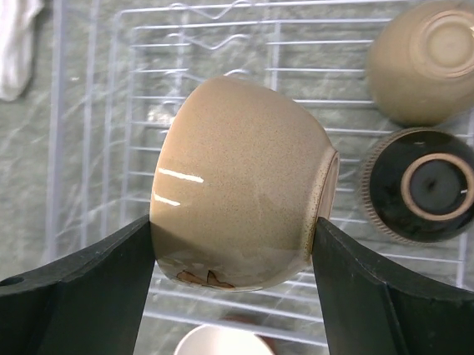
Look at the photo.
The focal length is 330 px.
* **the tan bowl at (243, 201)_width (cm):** 7.8
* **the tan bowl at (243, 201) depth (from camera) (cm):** 12.6
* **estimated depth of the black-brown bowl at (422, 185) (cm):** 25.8
